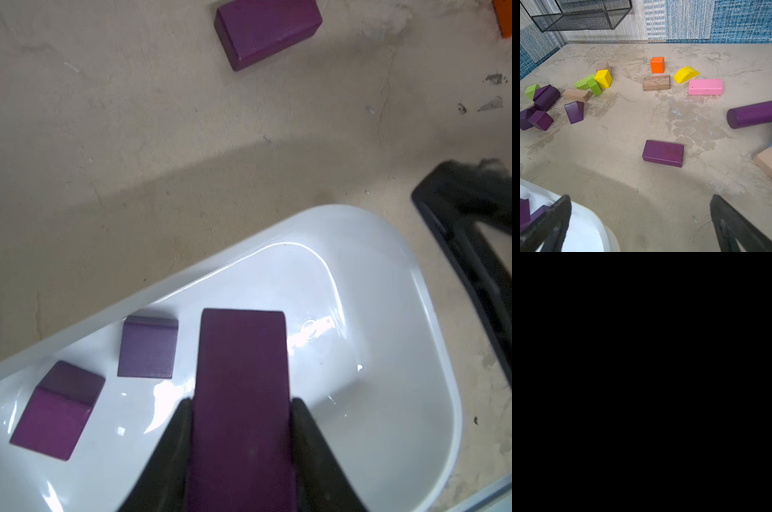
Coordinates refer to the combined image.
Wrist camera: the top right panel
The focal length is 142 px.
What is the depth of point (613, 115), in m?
0.301
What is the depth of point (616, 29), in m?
0.521
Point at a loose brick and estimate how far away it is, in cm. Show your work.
Pixel: (663, 152)
Endpoints: (644, 148), (683, 156)
Apparent size = √((683 − 644)² + (156 − 148)²) = 40 px
Actual size ≈ 5.9 cm
Distance from the camera = focal length × actual size ÷ apparent size = 142 × 5.9 ÷ 40 = 20.9 cm
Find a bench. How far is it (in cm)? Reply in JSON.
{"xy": [616, 174], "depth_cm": 22.4}
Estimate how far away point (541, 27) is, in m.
0.485
